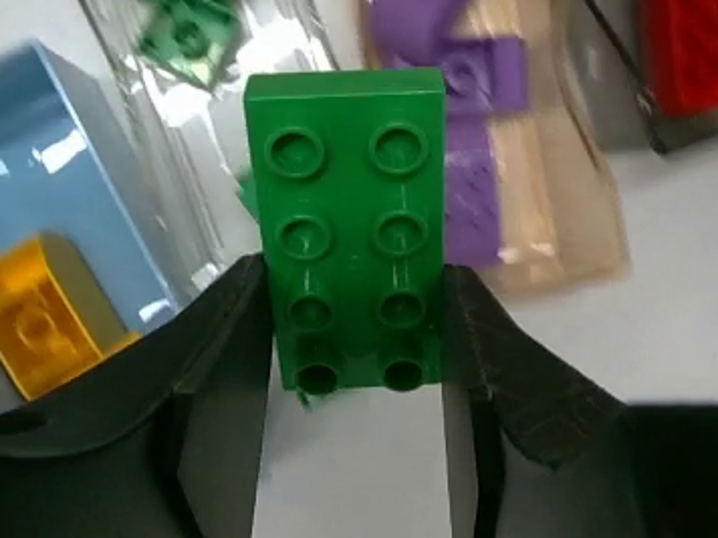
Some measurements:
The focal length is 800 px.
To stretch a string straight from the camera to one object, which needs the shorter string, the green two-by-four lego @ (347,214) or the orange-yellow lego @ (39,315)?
the green two-by-four lego
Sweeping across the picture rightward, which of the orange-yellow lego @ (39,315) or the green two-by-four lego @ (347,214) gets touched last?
the green two-by-four lego
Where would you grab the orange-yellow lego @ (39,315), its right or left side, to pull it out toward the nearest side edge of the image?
left
